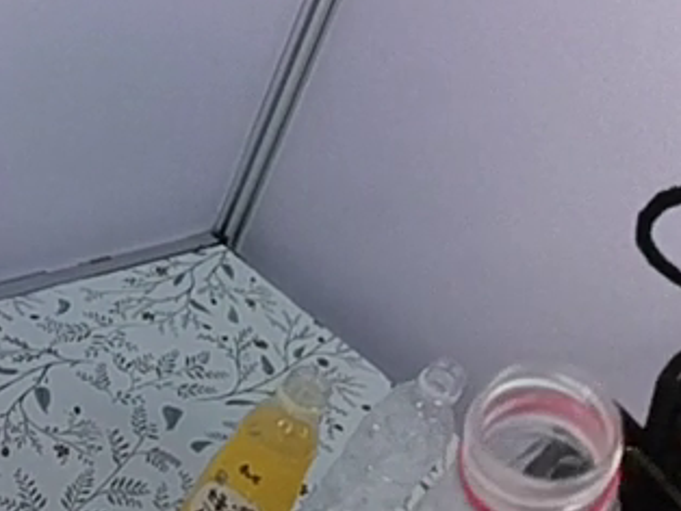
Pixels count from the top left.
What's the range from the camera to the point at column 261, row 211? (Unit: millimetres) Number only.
979
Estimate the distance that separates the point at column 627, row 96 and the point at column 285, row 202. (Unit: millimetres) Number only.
453
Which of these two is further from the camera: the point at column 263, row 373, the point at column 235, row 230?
point at column 235, row 230
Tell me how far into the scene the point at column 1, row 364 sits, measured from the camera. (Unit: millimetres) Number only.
597
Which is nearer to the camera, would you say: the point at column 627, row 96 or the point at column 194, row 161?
point at column 627, row 96
